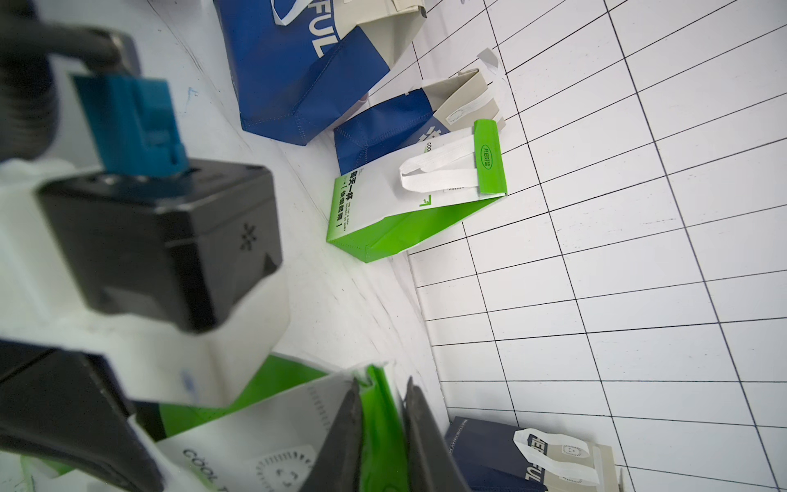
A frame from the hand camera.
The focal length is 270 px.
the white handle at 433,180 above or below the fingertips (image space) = above
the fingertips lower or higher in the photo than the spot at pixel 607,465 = higher
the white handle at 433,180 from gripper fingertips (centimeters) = 29.1
